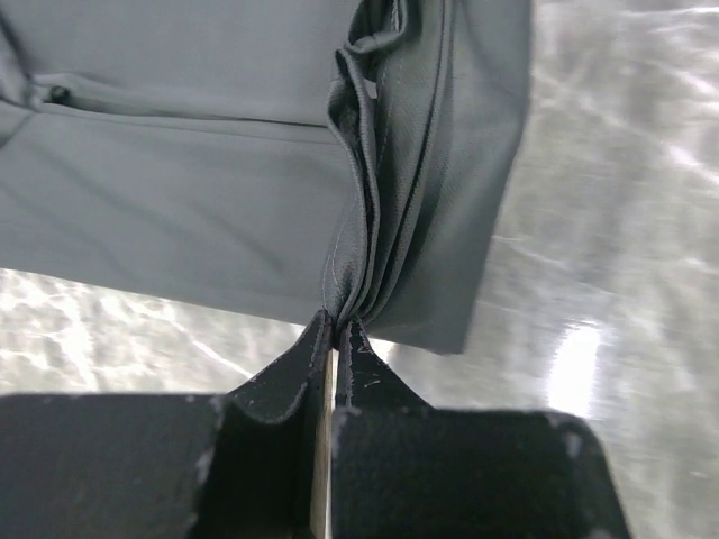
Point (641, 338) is 0.0cm above the work surface.
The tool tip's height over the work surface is 7.9cm.
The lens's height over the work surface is 22.3cm.
